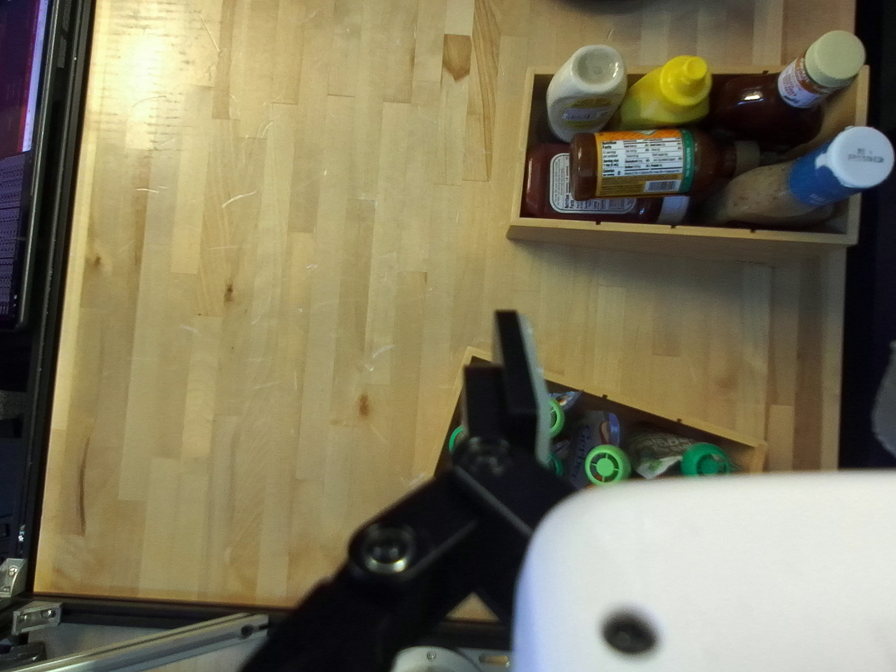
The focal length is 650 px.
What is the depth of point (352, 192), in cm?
64.8
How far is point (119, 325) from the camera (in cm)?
64.1
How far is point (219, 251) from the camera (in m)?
0.645
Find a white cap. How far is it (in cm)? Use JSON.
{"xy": [859, 155], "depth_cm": 42.7}
